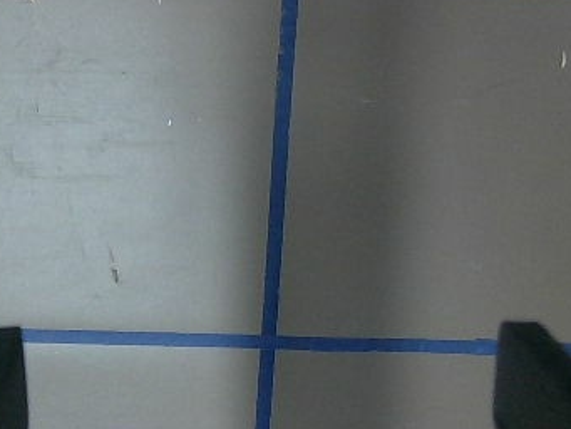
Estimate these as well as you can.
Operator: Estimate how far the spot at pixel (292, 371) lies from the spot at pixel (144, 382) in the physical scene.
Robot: ~9.9 cm.
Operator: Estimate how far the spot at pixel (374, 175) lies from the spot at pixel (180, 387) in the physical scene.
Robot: ~19.2 cm.
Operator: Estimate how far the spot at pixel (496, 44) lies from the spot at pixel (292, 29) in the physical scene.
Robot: ~12.3 cm.
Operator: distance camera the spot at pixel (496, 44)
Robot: ~48.0 cm.
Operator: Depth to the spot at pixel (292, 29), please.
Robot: ~46.3 cm.
